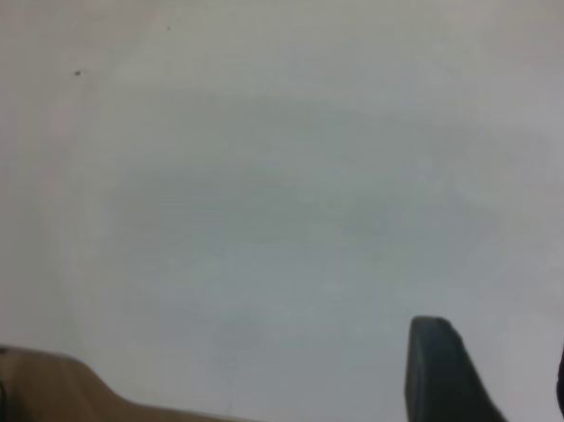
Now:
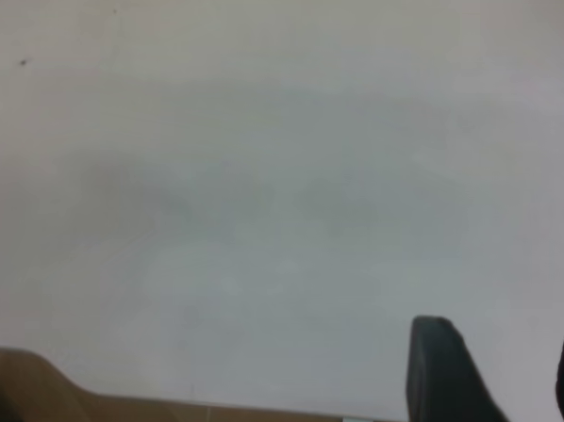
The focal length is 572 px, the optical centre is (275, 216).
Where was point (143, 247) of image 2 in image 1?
[187, 263]
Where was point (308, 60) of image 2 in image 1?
[356, 88]
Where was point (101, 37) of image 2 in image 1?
[155, 56]
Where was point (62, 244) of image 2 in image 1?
[109, 256]
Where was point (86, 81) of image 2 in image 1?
[138, 98]
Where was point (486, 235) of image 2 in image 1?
[529, 271]
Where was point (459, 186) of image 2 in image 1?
[503, 220]
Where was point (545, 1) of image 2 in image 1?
out of view
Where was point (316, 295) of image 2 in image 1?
[356, 321]
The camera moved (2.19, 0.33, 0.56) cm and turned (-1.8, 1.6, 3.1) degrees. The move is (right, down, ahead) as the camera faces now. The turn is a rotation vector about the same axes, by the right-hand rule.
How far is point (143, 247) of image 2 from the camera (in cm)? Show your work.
In image 1: (187, 263)
Lens distortion: small
Without the rotation = (187, 263) rotated by (1.8, -1.6, -3.1) degrees = (173, 250)
Parallax in x = 173 - 143 = 30 px
Pixels from centre = 173 - 275 = -102 px
Depth = (focal length * move right - pixels from centre * move ahead) / parallax = (572 * 2.19 - (-102) * 0.56) / 30 = (1252.68 - (-57.12)) / 30 = 1309.8 / 30 = 43.7 cm
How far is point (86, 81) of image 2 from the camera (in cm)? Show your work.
In image 1: (138, 98)
Lens distortion: small
Without the rotation = (138, 98) rotated by (1.8, -1.6, -3.1) degrees = (113, 86)
Parallax in x = 113 - 86 = 27 px
Pixels from centre = 113 - 275 = -162 px
Depth = (focal length * move right - pixels from centre * move ahead) / parallax = (572 * 2.19 - (-162) * 0.56) / 27 = (1252.68 - (-90.72)) / 27 = 1343.4 / 27 = 49.8 cm
